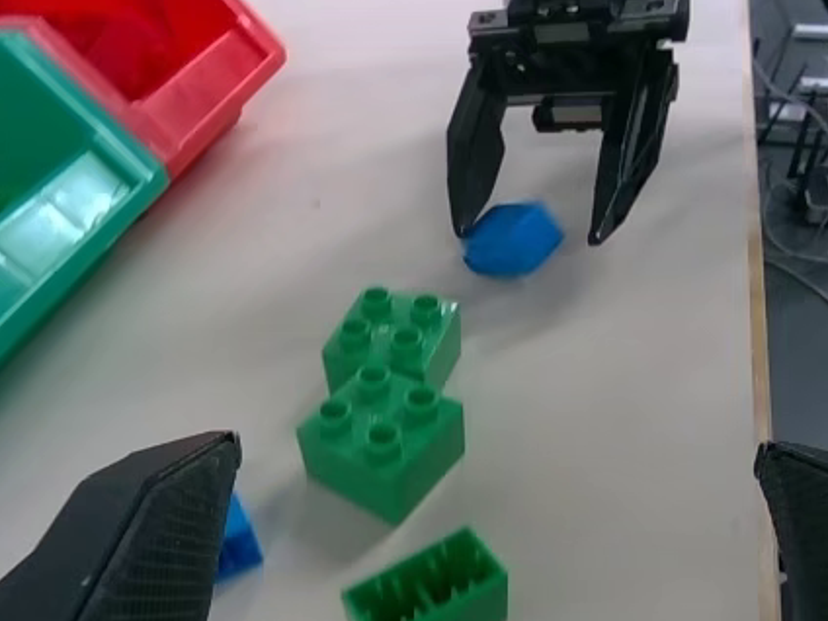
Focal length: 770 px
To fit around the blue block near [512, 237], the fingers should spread 1.3 in.
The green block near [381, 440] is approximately 1.4 in in width.
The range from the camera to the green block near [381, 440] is 7.7 in.
